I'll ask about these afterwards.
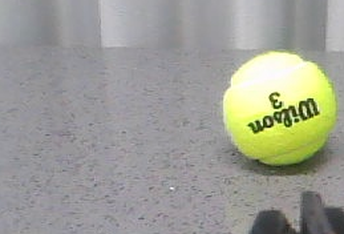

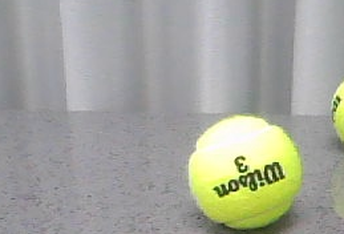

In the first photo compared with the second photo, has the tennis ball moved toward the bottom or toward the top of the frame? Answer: Toward the top.
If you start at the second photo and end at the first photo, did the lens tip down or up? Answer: Down.
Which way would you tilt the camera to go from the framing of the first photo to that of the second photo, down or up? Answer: Up.
